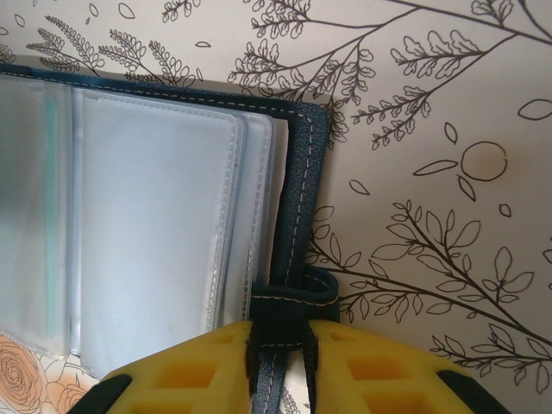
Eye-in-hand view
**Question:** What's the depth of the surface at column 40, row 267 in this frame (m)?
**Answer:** The camera is 0.118 metres from the surface at column 40, row 267.

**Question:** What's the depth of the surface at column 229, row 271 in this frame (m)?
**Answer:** The camera is 0.088 metres from the surface at column 229, row 271.

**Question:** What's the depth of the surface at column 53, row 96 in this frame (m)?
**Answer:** The camera is 0.105 metres from the surface at column 53, row 96.

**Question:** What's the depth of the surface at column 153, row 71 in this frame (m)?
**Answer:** The camera is 0.100 metres from the surface at column 153, row 71.

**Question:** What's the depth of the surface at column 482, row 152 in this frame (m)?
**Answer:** The camera is 0.074 metres from the surface at column 482, row 152.

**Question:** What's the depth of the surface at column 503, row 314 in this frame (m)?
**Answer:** The camera is 0.077 metres from the surface at column 503, row 314.

